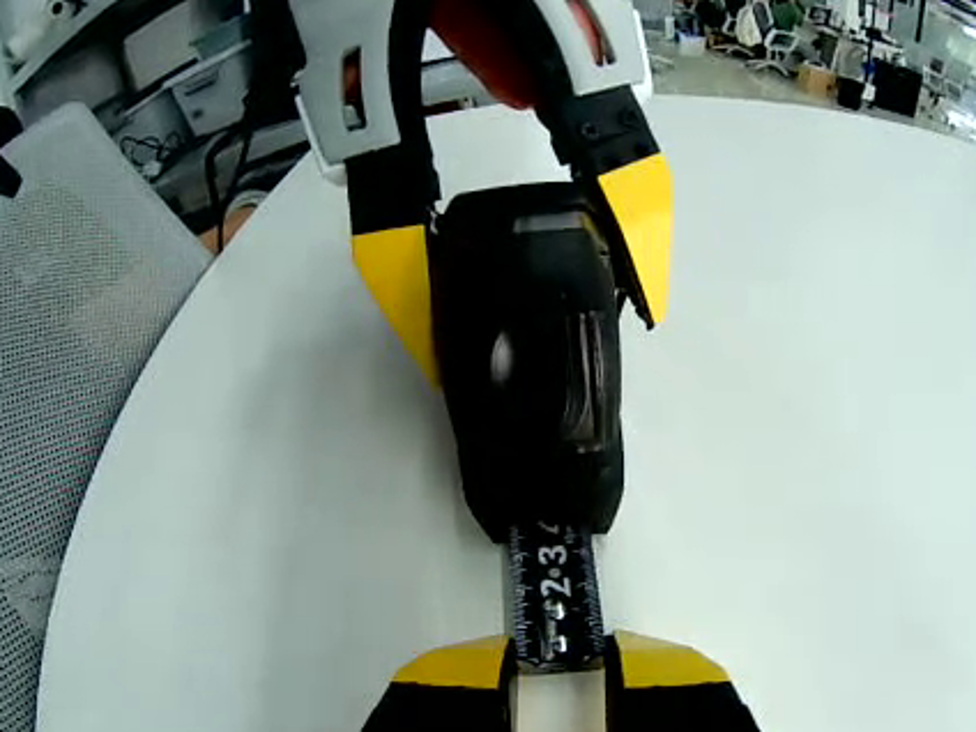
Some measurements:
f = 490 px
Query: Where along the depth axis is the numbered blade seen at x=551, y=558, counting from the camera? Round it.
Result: about 0.13 m
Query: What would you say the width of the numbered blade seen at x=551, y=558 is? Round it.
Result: about 0.02 m
